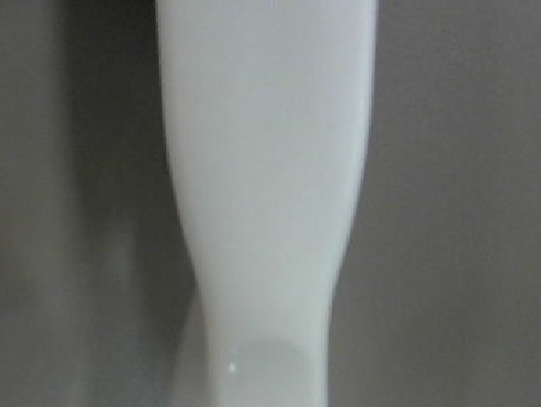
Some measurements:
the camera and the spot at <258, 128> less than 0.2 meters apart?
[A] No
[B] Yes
B
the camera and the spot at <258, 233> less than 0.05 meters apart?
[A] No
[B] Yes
A
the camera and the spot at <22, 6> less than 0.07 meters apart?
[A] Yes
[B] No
B
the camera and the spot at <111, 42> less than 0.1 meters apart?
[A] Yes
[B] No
B
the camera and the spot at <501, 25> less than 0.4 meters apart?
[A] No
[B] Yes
B
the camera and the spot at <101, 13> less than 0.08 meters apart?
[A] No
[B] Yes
A
